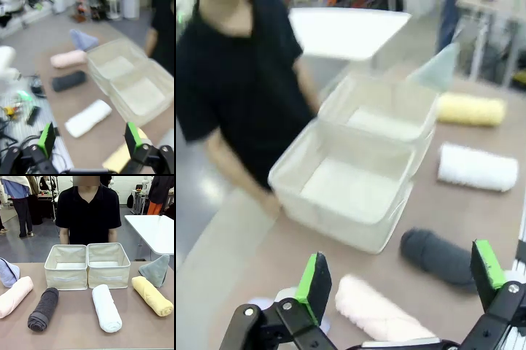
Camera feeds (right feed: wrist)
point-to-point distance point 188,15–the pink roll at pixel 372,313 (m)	5.10
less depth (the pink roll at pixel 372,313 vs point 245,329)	point 245,329
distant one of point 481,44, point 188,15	point 188,15
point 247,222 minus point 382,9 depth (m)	-1.67
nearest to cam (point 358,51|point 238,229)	point 358,51
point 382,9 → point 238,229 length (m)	3.49
